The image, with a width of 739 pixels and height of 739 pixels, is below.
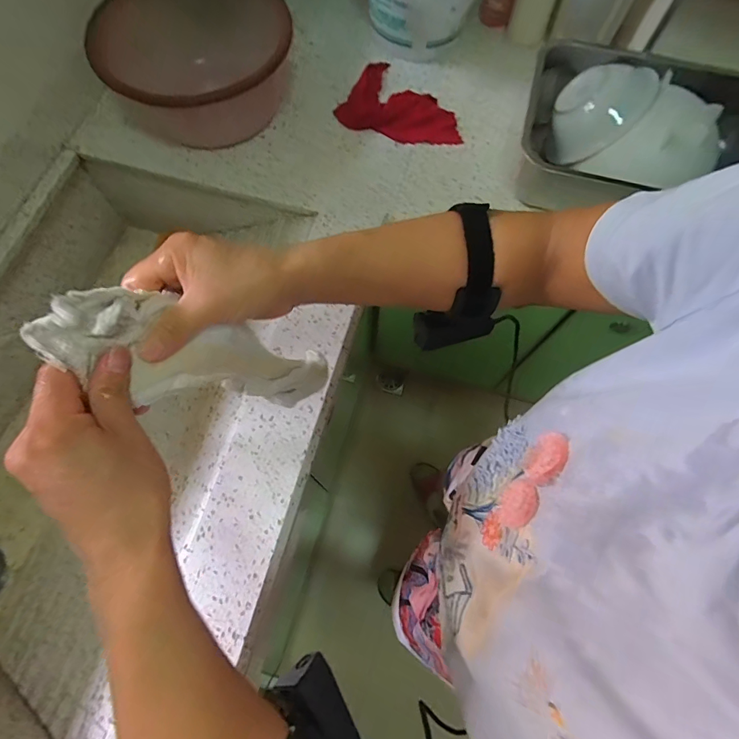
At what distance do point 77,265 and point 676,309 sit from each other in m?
0.913

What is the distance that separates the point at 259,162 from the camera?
0.700 meters

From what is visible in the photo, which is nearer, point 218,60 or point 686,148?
point 686,148

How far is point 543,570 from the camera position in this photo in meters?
0.253

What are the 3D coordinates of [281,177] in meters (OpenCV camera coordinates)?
(-0.147, -0.321, 0.696)

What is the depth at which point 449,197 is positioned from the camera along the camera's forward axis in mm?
690

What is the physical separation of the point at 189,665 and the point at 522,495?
0.217 metres

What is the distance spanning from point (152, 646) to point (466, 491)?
263mm

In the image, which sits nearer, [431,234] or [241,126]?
[431,234]

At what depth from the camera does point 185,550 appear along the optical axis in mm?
505

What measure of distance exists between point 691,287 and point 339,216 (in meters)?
0.541

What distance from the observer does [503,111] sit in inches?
30.22

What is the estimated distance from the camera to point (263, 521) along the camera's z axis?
516 mm

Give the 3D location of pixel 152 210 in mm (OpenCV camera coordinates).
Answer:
(-430, -315, 826)

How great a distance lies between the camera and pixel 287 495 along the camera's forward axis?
20.80 inches

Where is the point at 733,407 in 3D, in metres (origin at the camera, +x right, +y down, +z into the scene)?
(0.158, 0.016, 0.181)

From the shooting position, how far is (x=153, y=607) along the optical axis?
0.694 feet

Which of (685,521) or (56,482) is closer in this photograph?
(685,521)

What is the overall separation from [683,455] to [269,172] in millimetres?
698

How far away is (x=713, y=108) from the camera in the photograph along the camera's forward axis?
0.600m

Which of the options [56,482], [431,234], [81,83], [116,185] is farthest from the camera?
[116,185]

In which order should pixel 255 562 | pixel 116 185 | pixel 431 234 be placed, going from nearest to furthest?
1. pixel 431 234
2. pixel 255 562
3. pixel 116 185

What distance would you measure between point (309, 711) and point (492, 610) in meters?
0.126
